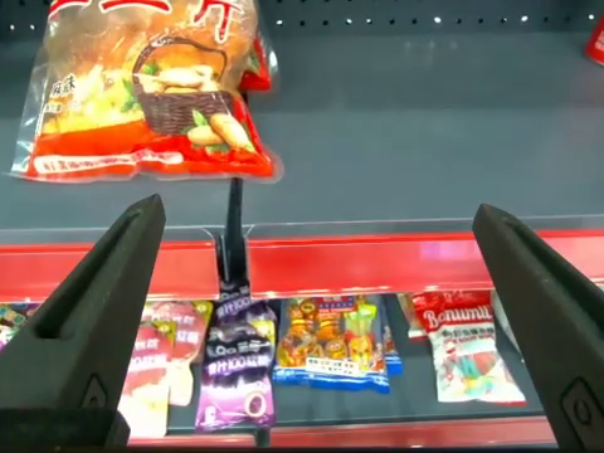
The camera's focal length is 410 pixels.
Which has the lower depth value, the spot at (139,227) or the spot at (203,165)? Answer: The spot at (139,227).
In this picture, how far from the camera is the spot at (223,334)? Give it in m. No need to be exact. Answer: 0.64 metres.
Depth check: which is nearer the camera, the spot at (437,127) or the spot at (374,38)? Answer: The spot at (437,127).
Would you say the spot at (564,136) lies more than 0.8 metres from where the camera is? Return a boolean. Answer: False
Can you tell how far the spot at (339,256) is from the camera? Give it in m. No need to be exact. Answer: 0.26 metres.
Straight-line distance, the spot at (203,165) to the spot at (223,334)? Give it in m. No need to be exact. Answer: 0.42 metres.
